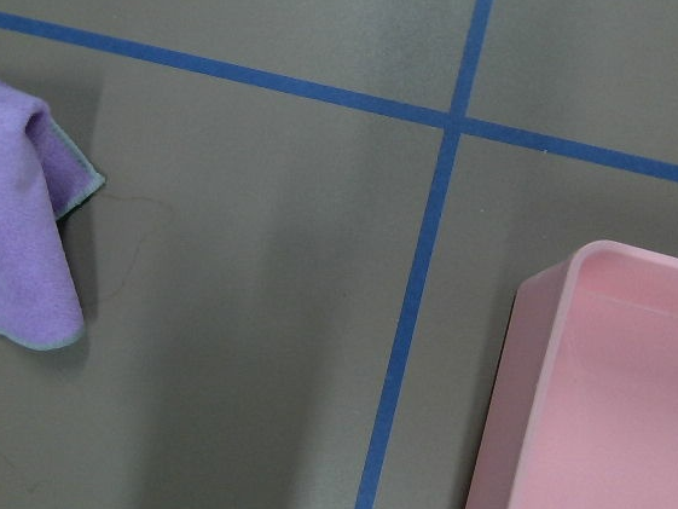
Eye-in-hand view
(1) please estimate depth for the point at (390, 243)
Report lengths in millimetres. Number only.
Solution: 333
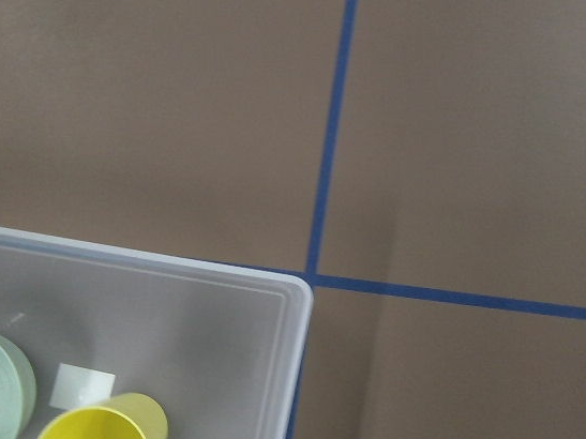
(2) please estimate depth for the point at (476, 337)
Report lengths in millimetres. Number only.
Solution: 406
